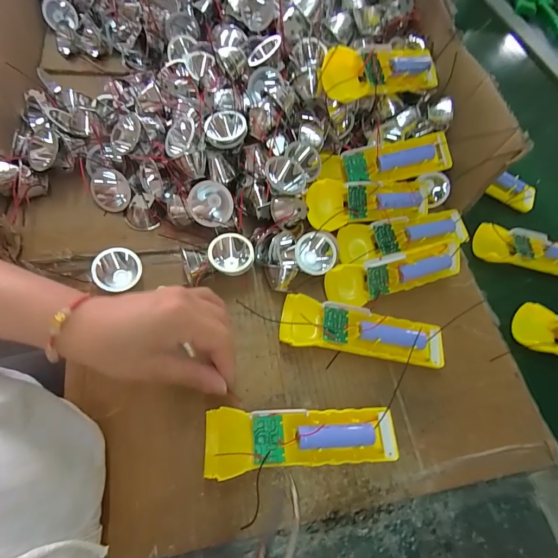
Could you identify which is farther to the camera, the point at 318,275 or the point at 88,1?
the point at 88,1

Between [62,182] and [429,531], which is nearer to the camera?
[429,531]

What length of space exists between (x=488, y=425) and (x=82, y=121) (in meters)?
0.49

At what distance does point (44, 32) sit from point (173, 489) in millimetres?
594

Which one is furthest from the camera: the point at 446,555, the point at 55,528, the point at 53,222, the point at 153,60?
the point at 153,60

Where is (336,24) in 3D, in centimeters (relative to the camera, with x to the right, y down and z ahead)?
(6.4, -28.4, 37.6)

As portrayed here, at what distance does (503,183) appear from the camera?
0.44 metres

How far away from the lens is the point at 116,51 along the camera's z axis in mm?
472

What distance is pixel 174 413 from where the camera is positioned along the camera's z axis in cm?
29.3

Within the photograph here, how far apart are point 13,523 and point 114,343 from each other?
10.1 cm

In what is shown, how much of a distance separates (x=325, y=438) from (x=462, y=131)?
32.0 centimetres

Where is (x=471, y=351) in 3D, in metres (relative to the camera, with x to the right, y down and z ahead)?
(0.193, 0.073, 0.339)

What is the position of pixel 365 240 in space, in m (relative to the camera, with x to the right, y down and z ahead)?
(0.098, -0.044, 0.382)

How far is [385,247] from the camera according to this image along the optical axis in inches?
14.55

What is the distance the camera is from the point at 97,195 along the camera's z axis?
0.34m

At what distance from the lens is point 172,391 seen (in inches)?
11.81

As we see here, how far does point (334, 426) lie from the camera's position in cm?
28.1

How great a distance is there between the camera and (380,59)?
0.35 metres

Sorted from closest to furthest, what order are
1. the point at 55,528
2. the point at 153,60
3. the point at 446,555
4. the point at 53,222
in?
the point at 55,528 → the point at 446,555 → the point at 53,222 → the point at 153,60

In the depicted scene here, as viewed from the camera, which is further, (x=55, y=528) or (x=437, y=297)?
(x=437, y=297)

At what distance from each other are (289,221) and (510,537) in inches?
13.03

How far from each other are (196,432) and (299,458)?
0.09 meters

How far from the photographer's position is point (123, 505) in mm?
260
